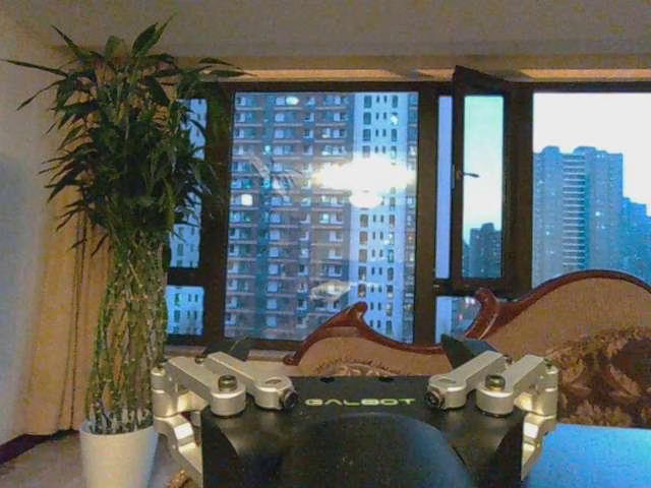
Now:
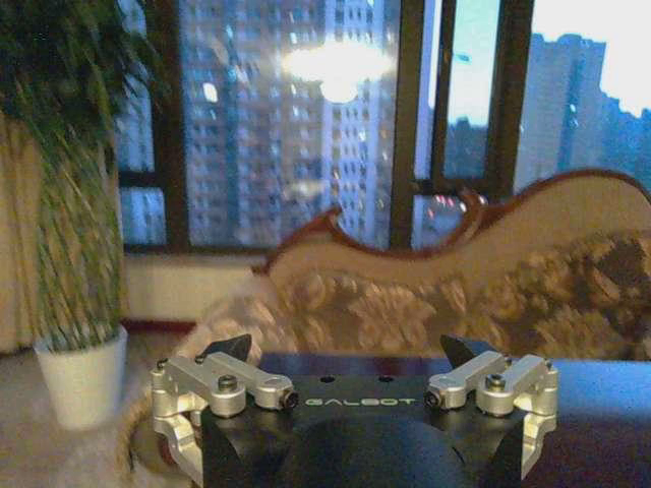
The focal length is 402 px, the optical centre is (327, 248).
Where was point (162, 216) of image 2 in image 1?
[199, 311]
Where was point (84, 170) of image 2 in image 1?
[147, 266]
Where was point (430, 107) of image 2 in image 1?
[447, 214]
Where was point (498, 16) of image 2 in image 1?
[503, 139]
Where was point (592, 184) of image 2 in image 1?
[600, 284]
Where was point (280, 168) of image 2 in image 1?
[309, 269]
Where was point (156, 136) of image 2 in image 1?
[203, 238]
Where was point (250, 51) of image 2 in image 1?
[285, 165]
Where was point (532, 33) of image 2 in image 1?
[534, 152]
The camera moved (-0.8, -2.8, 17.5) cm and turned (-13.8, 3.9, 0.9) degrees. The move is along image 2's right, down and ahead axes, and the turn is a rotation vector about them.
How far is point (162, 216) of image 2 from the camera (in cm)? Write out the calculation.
In image 1: (199, 311)
Lens distortion: small
Without the rotation = (199, 311) rotated by (13.8, -3.9, -0.9) degrees = (170, 216)
Shift in x = 170 - 162 = 8 px, too small to triangulate
Depth by eye ≈ 234.7 cm
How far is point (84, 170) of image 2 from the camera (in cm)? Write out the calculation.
In image 1: (147, 266)
Lens distortion: small
Without the rotation = (147, 266) rotated by (13.8, -3.9, -0.9) degrees = (109, 170)
Shift in x = 109 - 84 = 25 px
Pixels from centre = 109 - 327 = -218 px
Depth = (focal length · move right - pixels from centre · move ahead) / shift = (402 · (-0.8) - (-218) · 17.5) / 25 = (-321.6 - (-3815)) / 25 = 3493.4 / 25 = 139.7 cm
